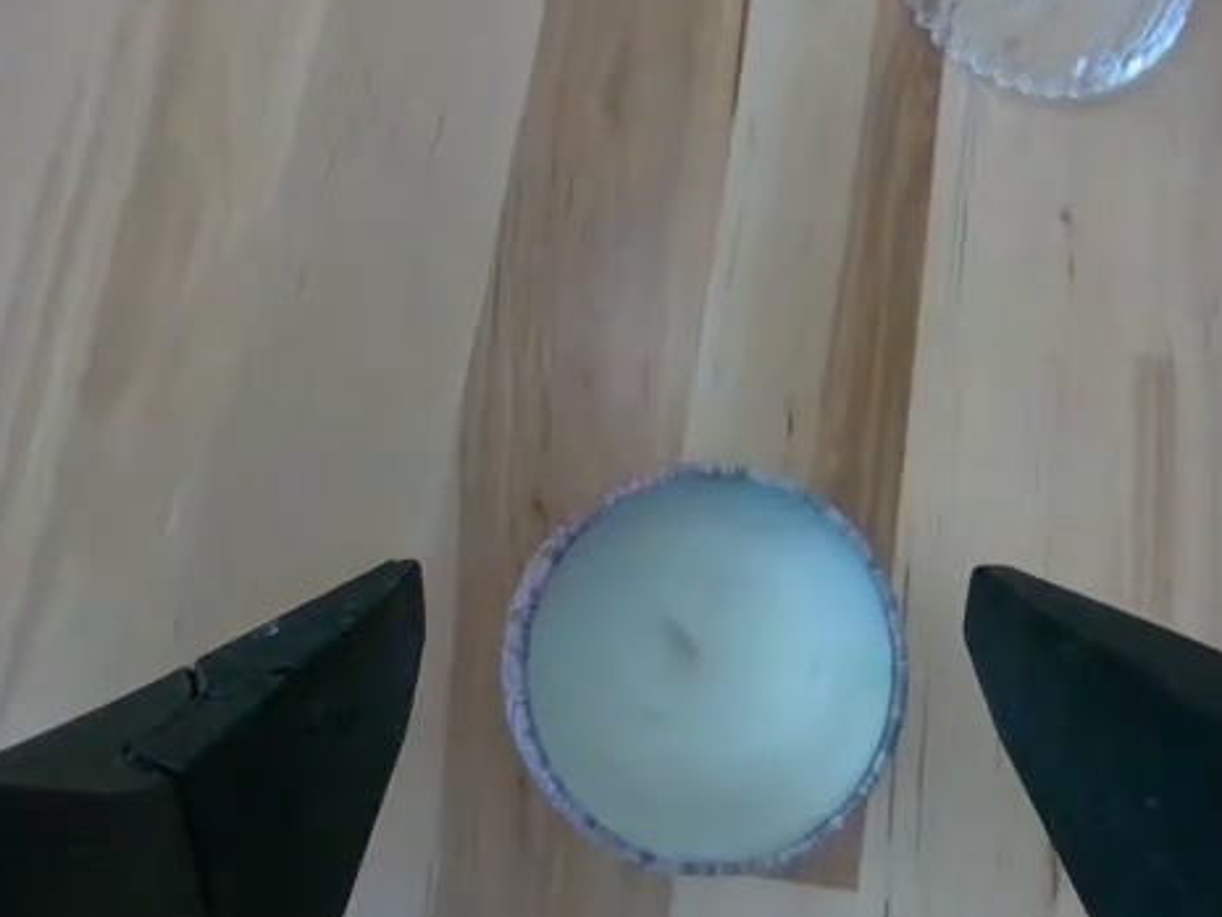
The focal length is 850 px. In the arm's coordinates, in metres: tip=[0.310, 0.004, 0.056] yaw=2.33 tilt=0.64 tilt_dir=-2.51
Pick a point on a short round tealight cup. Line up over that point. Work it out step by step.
Short round tealight cup: at (700, 663)
Where the gripper would land: (671, 636)
Error right in the picture ≈ 0.004 m
Error up in the picture ≈ -0.004 m
Picture right, in the arm's axes = (cos(yaw), sin(yaw)) = (cos(2.33), sin(2.33)) = (-0.688, 0.725)
Picture up, in the arm's axes = (-sin(yaw), cos(yaw)) = (-0.725, -0.688)
Move = error right * picture right + error up * picture up = 0.004 * (-0.688, 0.725) + (-0.004) * (-0.725, -0.688) = (0.000, 0.006) m
New position = tip + move = (0.310, 0.004) + (0.000, 0.006) = (0.310, 0.010) m
Length of the move = sqrt(0.000^2 + 0.006^2) = 0.006 m
Lined up before moving (within 0.02 m)? 0.006 < 0.02, so yes
